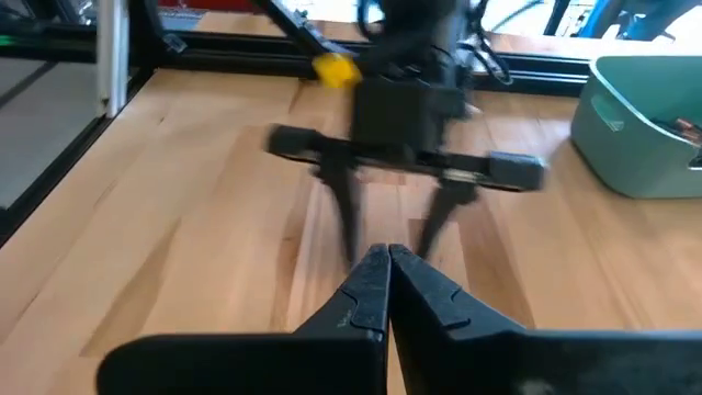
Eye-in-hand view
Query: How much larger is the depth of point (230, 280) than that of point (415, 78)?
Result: Roughly 37mm farther from the camera.
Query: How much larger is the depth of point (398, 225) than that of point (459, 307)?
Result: Roughly 237mm farther from the camera.
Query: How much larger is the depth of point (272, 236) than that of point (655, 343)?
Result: Roughly 254mm farther from the camera.
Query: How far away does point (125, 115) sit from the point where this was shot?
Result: The depth is 390mm.
